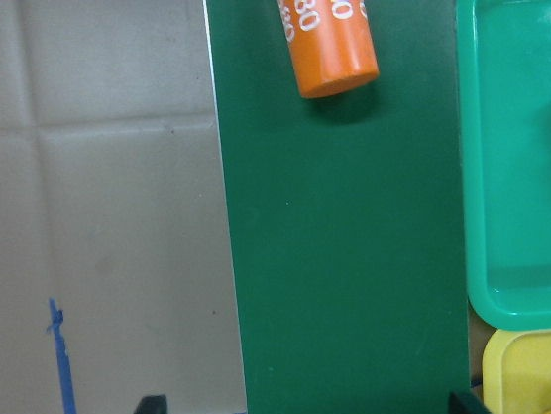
**Am I, at my fingertips, closer than 0.4m to the orange cylinder?
A) No B) Yes**
B)

**What lateral offset do the fingertips have to make up to be aligned with the yellow tray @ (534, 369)?
A) right by 0.200m B) left by 0.200m**
A)

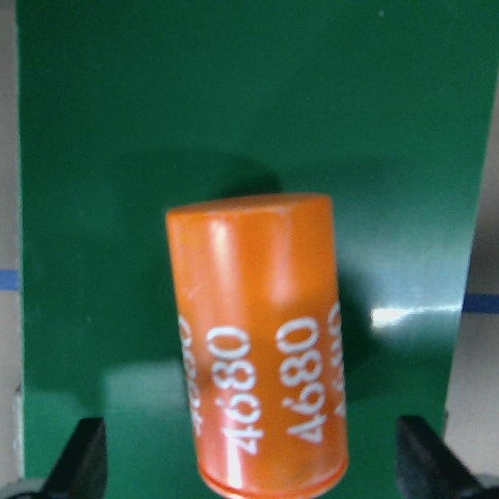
**Am I, at my fingertips, closer than 0.041m to the orange cylinder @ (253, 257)?
A) Yes B) No**
B)

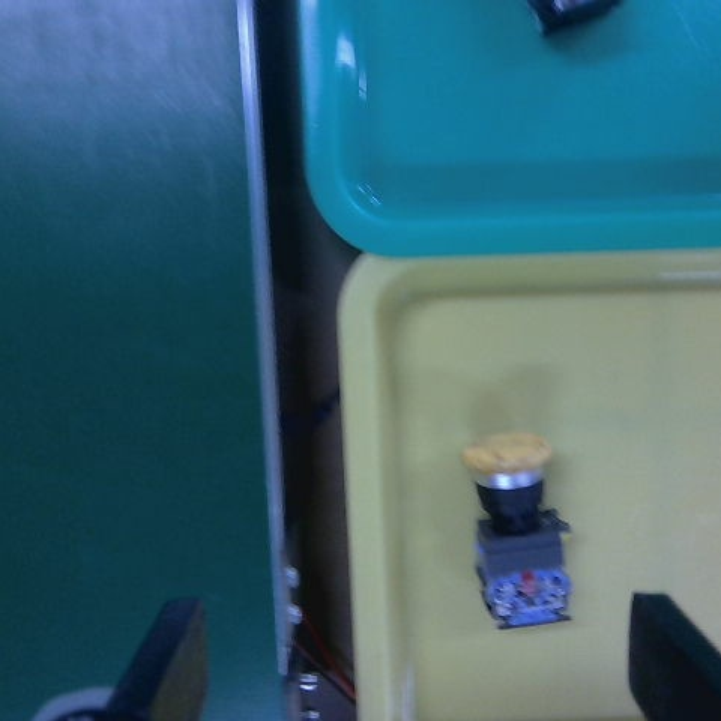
**Am I, at my fingertips, closer than 0.49m to the yellow tray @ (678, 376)?
A) Yes B) No**
A)

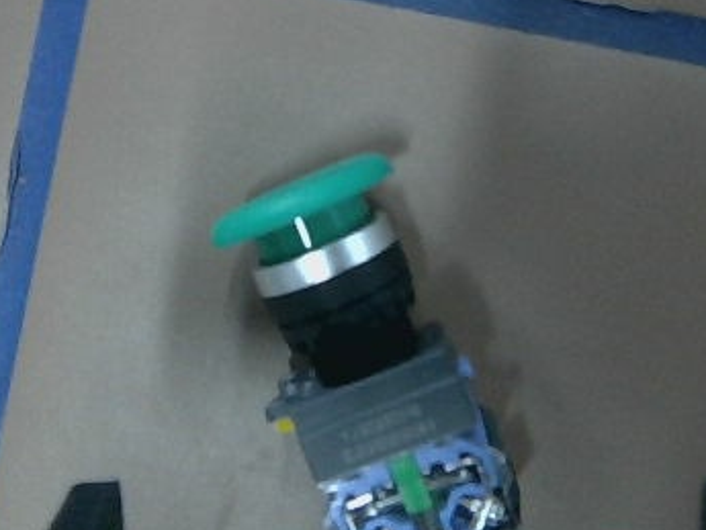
**Am I, at my fingertips, closer than 0.03m to the blue terminal block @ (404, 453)?
A) Yes B) No**
A)

